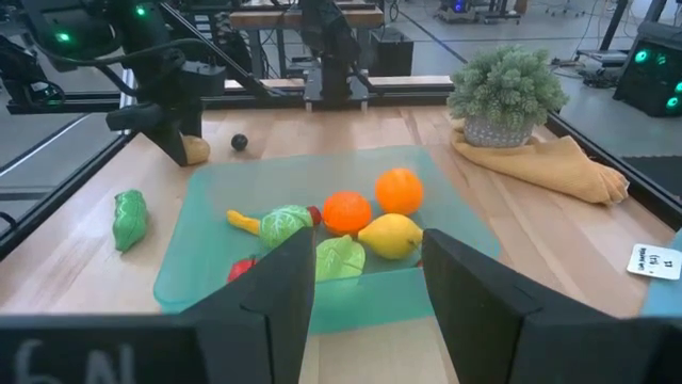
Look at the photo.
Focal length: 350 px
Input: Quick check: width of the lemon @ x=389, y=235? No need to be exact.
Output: 2 inches.
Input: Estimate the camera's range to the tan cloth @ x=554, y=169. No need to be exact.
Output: 17 inches.
